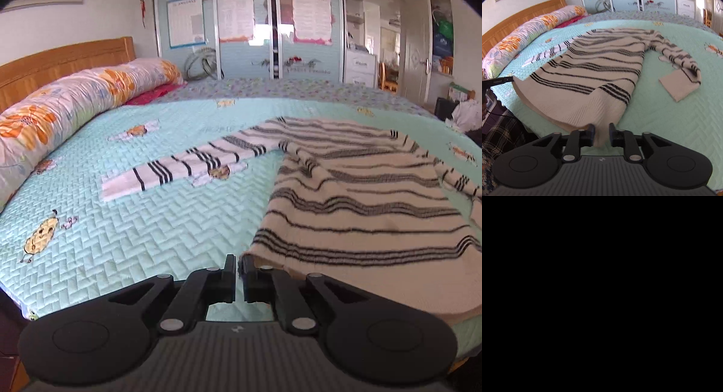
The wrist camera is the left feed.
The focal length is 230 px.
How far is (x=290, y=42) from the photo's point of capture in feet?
6.106

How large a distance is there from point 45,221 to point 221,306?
0.380 metres

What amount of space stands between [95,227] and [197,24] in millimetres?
2558

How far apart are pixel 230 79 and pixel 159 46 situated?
147.5cm

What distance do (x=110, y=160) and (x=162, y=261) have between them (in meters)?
0.378

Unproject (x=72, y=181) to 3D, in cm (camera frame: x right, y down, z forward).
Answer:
(-39.0, -5.5, 42.7)

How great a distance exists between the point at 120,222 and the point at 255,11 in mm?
2494

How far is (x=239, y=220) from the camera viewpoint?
30.5cm

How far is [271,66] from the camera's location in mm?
2073

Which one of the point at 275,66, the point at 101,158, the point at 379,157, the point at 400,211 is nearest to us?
the point at 400,211

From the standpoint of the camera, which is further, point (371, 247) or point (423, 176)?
point (423, 176)

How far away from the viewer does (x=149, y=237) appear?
0.283 m

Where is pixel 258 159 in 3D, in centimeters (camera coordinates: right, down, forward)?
(4.0, -9.0, 44.1)

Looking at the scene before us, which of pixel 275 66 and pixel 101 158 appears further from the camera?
pixel 275 66

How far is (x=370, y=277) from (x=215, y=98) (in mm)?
967

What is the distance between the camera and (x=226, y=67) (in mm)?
2156

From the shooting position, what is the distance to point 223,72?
7.213 ft

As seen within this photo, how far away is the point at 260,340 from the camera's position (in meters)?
0.055

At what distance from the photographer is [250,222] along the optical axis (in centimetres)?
30.0

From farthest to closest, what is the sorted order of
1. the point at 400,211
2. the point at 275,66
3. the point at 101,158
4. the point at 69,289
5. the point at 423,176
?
the point at 275,66 → the point at 101,158 → the point at 423,176 → the point at 400,211 → the point at 69,289

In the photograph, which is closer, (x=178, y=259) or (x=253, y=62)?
(x=178, y=259)

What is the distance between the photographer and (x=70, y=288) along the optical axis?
0.213 meters

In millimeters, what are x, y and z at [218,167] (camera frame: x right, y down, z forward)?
(-36, -71, 423)
